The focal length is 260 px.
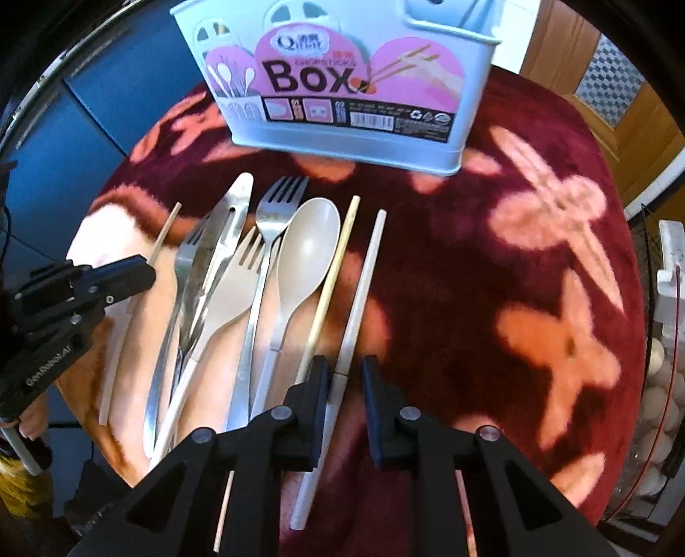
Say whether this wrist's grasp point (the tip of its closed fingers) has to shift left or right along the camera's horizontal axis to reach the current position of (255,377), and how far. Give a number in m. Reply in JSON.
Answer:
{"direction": "left", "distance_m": 0.045}

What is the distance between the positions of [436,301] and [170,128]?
333mm

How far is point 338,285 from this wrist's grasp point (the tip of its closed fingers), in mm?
42

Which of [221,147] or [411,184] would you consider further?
[221,147]

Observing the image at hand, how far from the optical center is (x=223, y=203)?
0.144 metres

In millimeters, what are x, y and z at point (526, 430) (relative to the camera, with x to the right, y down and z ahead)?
(96, 70, 100)

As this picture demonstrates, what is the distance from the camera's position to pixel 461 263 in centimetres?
13.1

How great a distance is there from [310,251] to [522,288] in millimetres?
119

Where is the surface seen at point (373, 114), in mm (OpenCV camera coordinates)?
(18, -107, 126)

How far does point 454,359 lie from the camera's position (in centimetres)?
11.6

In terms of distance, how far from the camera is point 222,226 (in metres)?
0.142

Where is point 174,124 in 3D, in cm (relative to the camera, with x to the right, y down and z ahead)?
(-20.1, -20.6, 21.2)

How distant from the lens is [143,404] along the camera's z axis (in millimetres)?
120

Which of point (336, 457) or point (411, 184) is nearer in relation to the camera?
point (336, 457)

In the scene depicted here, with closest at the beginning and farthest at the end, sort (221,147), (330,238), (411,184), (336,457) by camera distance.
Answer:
1. (336,457)
2. (330,238)
3. (411,184)
4. (221,147)

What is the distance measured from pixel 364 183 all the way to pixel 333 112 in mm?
50

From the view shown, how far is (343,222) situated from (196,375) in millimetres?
117

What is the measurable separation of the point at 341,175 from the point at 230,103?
0.339 ft

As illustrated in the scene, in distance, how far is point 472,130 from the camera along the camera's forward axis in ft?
0.556

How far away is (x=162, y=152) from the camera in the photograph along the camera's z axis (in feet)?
0.638

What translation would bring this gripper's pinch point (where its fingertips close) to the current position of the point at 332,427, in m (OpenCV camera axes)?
(-0.006, 0.024, -0.018)

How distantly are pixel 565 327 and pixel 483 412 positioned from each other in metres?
0.073

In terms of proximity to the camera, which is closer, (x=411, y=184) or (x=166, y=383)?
(x=166, y=383)

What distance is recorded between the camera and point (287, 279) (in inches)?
4.94

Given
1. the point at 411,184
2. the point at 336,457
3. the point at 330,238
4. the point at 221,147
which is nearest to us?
the point at 336,457

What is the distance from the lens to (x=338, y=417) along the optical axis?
0.371 feet

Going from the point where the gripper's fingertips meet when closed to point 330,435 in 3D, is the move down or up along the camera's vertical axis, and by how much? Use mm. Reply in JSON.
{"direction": "down", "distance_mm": 28}
